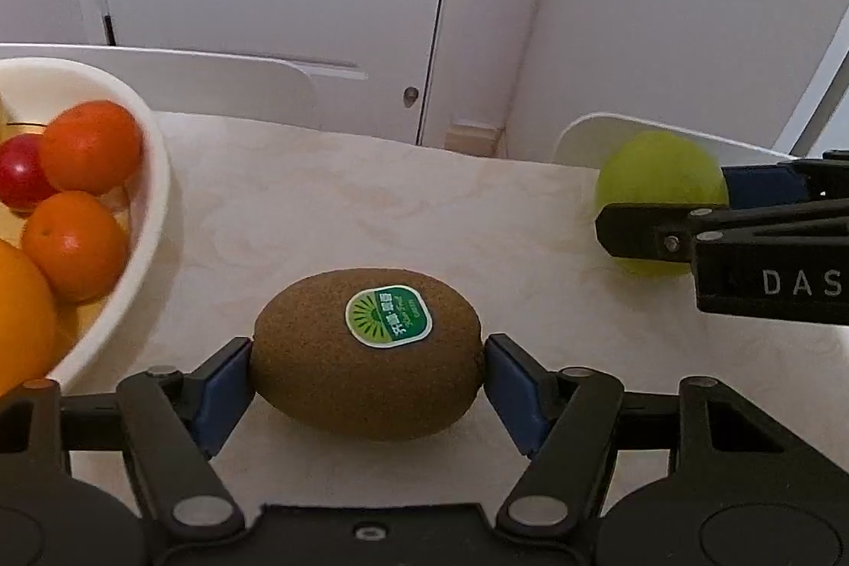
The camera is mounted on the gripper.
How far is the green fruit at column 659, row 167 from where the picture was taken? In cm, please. 18.6 cm
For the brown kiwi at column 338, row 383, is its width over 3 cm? yes
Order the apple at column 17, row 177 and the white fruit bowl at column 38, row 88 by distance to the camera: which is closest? the apple
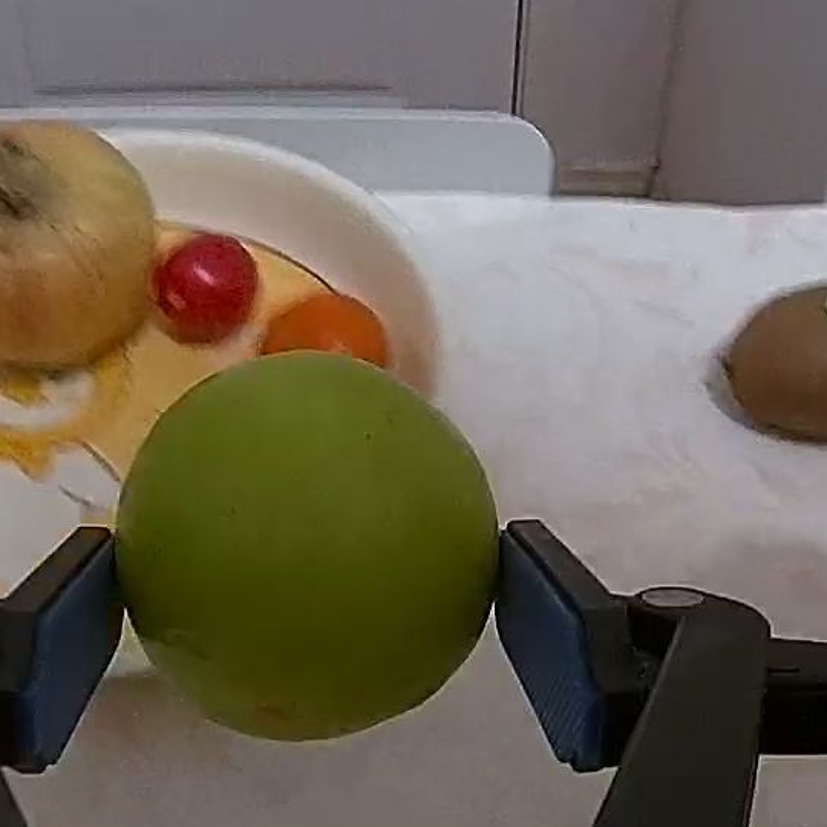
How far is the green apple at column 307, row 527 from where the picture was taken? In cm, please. 13.0 cm
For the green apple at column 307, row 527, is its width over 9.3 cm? no
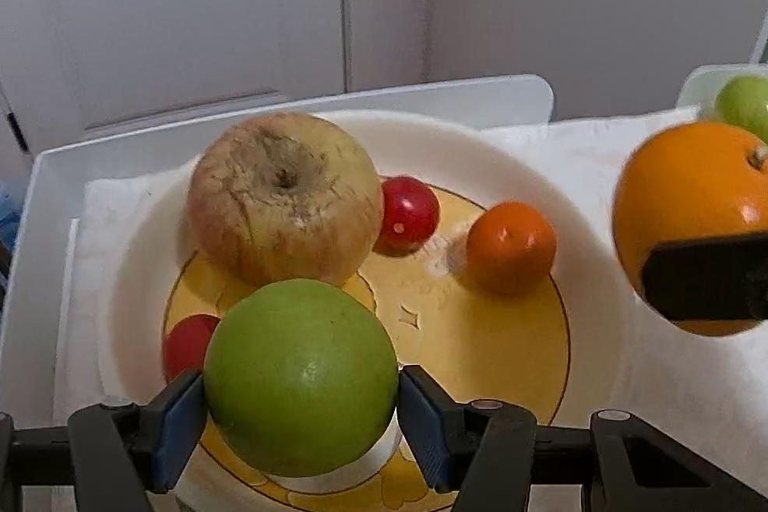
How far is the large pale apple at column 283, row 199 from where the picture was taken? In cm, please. 19.6 cm
